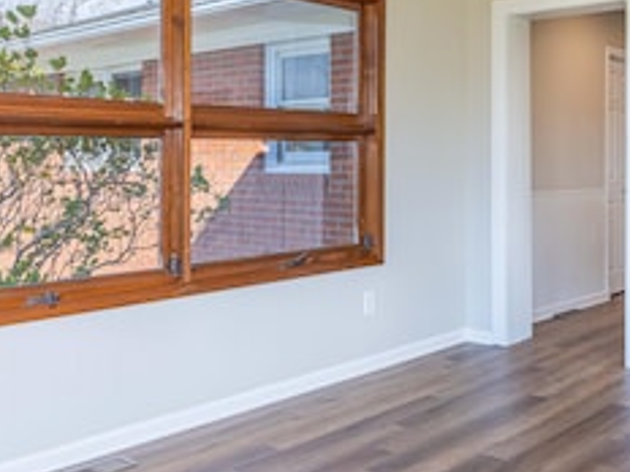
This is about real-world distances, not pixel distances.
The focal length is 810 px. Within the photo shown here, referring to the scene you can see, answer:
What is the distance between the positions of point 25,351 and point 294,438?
1158mm

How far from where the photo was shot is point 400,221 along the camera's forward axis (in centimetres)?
473

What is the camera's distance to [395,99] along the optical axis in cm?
463

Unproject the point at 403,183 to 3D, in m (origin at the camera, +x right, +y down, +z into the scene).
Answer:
(0.54, -0.32, 4.73)

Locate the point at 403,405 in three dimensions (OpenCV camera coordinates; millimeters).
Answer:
(450, 814, 4022)

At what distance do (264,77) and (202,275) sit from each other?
1041 mm

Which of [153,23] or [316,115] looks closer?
[153,23]

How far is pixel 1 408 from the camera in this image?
3262mm

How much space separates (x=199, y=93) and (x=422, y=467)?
6.22 ft

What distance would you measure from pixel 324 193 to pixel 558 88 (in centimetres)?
244

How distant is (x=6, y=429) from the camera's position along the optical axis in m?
3.29

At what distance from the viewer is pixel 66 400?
135 inches

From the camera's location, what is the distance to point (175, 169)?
3.68 meters

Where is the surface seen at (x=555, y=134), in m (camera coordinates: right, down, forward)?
(1.82, -0.77, 5.86)

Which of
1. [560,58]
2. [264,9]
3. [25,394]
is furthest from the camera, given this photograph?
[560,58]

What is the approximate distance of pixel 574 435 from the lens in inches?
139

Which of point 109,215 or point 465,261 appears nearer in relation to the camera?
point 109,215

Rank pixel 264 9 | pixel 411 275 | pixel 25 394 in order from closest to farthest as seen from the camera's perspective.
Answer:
1. pixel 25 394
2. pixel 264 9
3. pixel 411 275

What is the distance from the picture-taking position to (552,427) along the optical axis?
12.0 feet

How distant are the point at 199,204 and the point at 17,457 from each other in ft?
4.07

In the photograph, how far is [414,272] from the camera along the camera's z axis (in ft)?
15.9

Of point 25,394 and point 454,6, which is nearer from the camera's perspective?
point 25,394

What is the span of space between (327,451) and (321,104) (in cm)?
184
